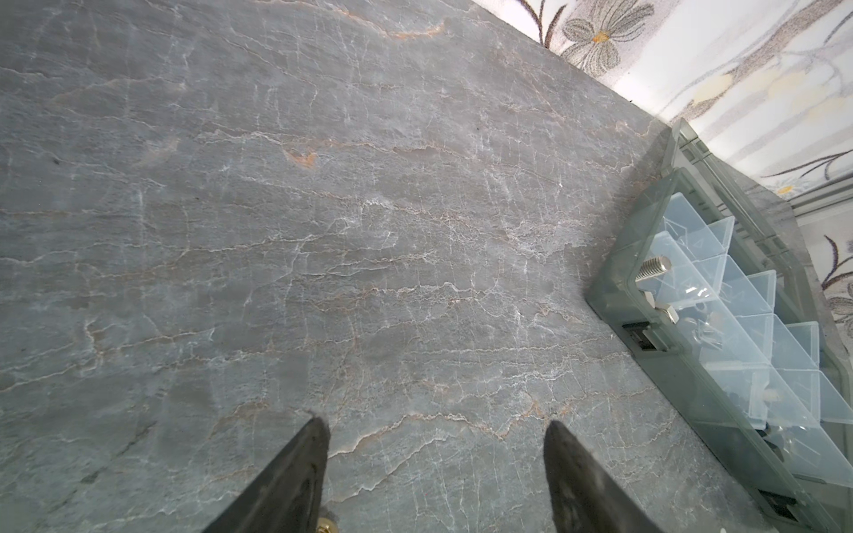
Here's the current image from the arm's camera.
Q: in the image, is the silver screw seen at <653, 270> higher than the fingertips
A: Yes.
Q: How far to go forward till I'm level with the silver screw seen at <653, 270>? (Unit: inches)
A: The silver screw seen at <653, 270>: 6.2in.
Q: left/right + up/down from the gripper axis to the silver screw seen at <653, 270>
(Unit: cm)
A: The gripper should go 18.3cm right and 3.0cm down.
